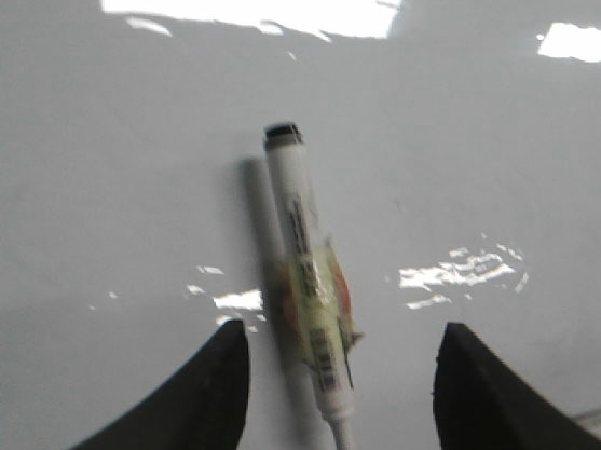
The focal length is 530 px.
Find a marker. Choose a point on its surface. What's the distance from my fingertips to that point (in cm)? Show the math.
Where the fingertips would meet: at (344, 358), depth ≈ 11.6 cm
Marker: at (327, 337), depth ≈ 20.1 cm
Ahead = object depth − fingertip depth = 20.1 − 11.6 = 8.5 cm
Right of the fingertips ≈ -0.7 cm
Down from the fingertips ≈ 1.6 cm
Total distance = √(ahead² + right² + down²) = √(8.5² + (-0.7)² + 1.6²) = 8.7 cm
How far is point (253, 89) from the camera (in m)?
0.23
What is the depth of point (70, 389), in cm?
18.7
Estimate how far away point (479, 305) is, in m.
0.27
